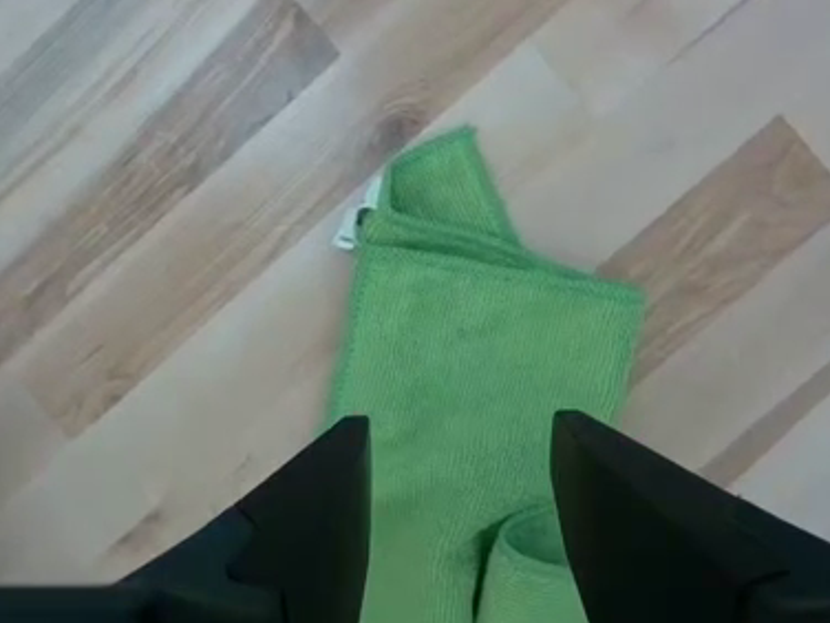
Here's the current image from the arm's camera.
With 13 centimetres more along my pointing direction, would I still be short of the green towel near 488,336?
Yes
Where is the green towel near 488,336 left-right relative to the gripper fingers, and how far?
Right 2.7 centimetres
